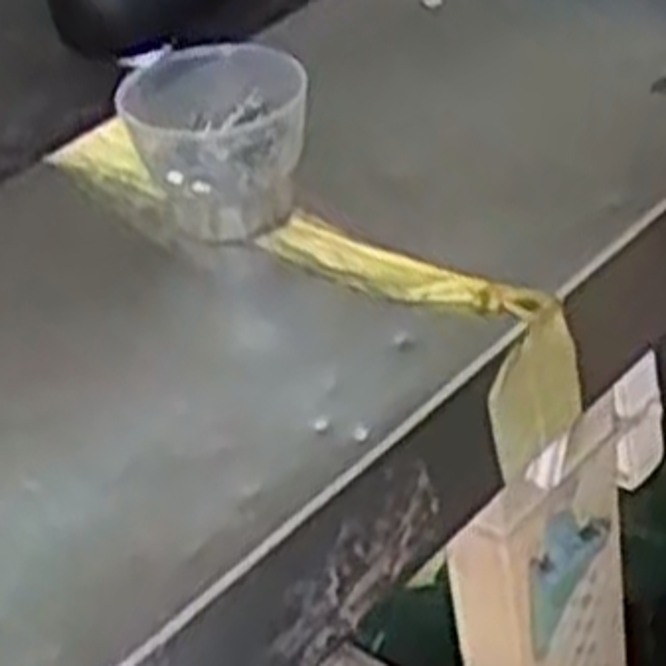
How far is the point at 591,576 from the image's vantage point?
33.66 inches

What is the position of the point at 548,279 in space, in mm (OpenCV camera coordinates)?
(76, -19, 556)

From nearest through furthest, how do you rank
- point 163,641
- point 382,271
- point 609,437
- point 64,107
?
point 163,641 → point 382,271 → point 64,107 → point 609,437

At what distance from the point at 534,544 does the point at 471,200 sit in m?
0.278

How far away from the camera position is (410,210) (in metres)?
0.588

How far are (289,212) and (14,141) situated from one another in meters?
0.213

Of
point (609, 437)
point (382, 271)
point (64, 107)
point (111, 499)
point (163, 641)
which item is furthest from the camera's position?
point (609, 437)

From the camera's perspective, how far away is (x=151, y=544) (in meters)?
0.451

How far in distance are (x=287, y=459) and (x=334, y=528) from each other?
2.6 cm

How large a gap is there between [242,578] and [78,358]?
0.388ft

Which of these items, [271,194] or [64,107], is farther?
[64,107]

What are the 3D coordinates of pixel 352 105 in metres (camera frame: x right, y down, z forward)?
(0.008, -0.088, 0.619)

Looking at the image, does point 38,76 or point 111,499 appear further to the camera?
point 38,76

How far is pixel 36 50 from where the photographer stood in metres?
0.811

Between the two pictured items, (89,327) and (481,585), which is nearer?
(89,327)

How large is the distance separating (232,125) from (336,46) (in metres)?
0.117

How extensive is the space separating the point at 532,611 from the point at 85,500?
1.323 feet

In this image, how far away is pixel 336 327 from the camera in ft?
1.686

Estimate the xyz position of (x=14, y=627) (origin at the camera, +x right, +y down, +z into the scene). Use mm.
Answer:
(-85, 80, 435)

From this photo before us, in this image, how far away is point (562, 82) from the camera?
0.613m

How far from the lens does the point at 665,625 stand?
1202 mm

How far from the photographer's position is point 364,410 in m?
0.480

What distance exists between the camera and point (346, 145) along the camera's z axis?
0.610 meters
